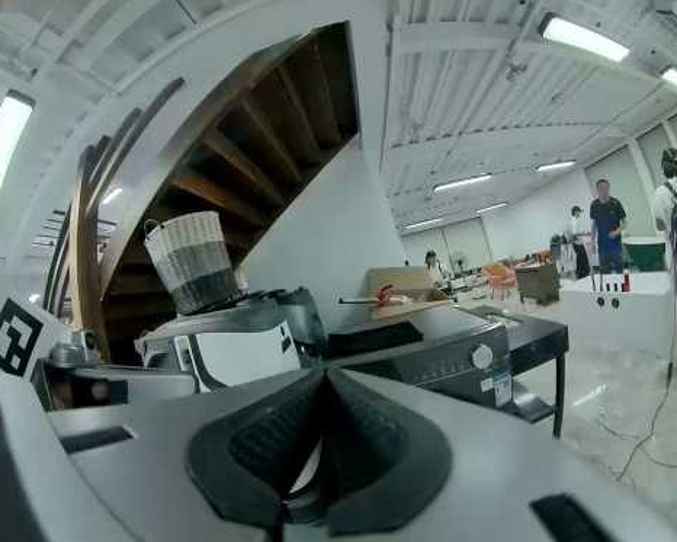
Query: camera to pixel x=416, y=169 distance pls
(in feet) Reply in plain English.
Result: Estimated at 11 ft.
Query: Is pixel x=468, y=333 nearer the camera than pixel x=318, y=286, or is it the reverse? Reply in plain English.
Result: Going with pixel x=468, y=333.
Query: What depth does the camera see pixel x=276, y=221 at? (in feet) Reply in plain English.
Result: Its depth is about 7 ft.
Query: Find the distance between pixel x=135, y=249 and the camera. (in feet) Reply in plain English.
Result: About 3 ft.
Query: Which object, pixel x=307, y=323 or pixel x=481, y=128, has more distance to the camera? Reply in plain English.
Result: Pixel x=481, y=128, it's more distant.
